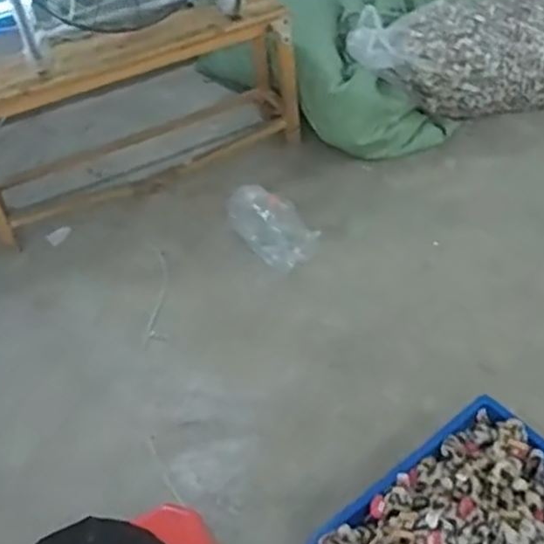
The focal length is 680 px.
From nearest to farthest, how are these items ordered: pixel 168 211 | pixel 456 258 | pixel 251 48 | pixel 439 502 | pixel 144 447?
pixel 439 502 < pixel 144 447 < pixel 456 258 < pixel 168 211 < pixel 251 48

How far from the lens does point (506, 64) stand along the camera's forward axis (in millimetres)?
2009

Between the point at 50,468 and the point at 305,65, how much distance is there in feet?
4.596

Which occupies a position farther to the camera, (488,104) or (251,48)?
(251,48)

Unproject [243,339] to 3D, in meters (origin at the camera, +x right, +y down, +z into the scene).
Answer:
(-0.069, 0.157, 1.625)

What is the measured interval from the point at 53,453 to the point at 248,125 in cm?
123.8

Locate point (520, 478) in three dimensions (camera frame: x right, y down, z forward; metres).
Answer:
(0.426, 0.351, 1.192)

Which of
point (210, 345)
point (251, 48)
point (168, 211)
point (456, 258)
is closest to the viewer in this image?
point (210, 345)

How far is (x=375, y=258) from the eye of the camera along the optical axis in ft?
5.631

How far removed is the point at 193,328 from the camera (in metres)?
1.663

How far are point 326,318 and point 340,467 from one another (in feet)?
1.203

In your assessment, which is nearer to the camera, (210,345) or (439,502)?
(439,502)

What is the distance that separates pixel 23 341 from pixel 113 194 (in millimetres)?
618

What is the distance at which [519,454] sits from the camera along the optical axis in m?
1.225

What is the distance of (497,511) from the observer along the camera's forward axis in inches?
45.66

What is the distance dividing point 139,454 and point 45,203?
0.978m

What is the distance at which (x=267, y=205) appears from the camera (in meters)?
1.855

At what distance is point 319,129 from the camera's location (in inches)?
84.90

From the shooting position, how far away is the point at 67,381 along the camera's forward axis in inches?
61.93

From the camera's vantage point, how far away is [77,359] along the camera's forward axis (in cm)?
161.4

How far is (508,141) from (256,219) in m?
0.910

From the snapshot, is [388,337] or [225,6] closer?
[388,337]

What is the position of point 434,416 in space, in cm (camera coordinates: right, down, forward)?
(33.0, 29.3, 140.8)
